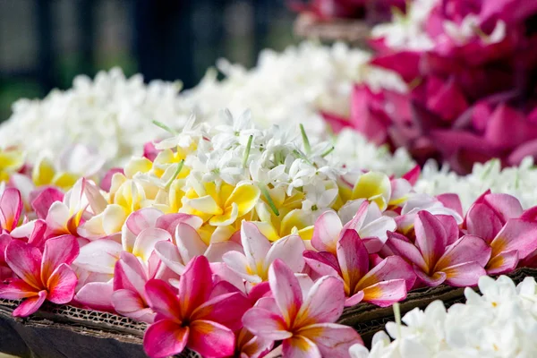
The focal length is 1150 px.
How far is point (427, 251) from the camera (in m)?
0.76
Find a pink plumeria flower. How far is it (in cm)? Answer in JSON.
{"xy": [360, 272], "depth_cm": 74.2}
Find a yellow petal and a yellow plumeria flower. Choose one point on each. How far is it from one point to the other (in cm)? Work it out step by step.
Yellow petal: pixel (373, 189), depth: about 82.1 cm
Yellow plumeria flower: pixel (220, 201), depth: about 76.7 cm
Difference in the image plane: about 10.8 cm
Depth difference = 82.1 - 76.7 = 5.4 cm
Distance = sqrt(difference in the image plane^2 + depth difference^2) = sqrt(10.8^2 + 5.4^2) = 12.1 cm
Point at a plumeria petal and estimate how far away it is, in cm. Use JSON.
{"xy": [285, 290], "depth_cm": 69.5}
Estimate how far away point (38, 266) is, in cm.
76.1
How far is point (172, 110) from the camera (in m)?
1.17
